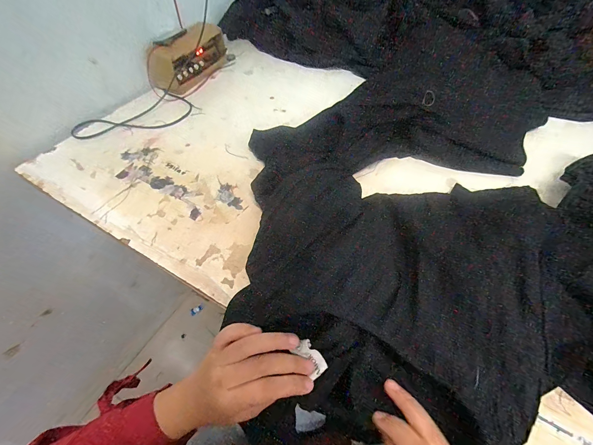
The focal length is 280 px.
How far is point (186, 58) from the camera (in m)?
0.61
